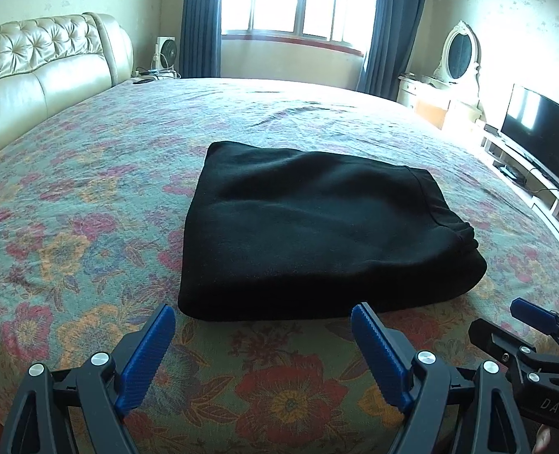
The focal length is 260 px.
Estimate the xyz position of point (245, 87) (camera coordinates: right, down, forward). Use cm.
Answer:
(-15.5, -67.5, 108.4)

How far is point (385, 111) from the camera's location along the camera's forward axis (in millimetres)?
1056

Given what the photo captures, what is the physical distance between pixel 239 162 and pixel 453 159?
75.5 cm

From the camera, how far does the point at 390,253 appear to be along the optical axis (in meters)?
0.201

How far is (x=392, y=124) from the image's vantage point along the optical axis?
84.4cm

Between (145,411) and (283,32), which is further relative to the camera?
(283,32)

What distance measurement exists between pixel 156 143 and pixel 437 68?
10.712 ft

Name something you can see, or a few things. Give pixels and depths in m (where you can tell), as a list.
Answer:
- TV (543, 135)
- cream tufted headboard (13, 73)
- black pants (316, 227): 0.213 m
- floral bedspread (55, 251): 0.210 m

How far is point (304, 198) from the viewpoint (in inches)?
10.02

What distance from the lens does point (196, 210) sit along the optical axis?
0.217 meters

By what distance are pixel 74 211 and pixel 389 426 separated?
43.2 centimetres

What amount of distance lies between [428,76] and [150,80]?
3.032 meters

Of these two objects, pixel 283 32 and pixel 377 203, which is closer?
pixel 377 203

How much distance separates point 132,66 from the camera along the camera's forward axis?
53.01 inches

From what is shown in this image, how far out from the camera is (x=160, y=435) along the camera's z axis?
115mm

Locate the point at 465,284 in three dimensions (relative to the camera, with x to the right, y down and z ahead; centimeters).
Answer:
(21.5, 6.3, 22.8)

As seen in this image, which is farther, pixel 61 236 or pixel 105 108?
pixel 105 108

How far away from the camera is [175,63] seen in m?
2.386
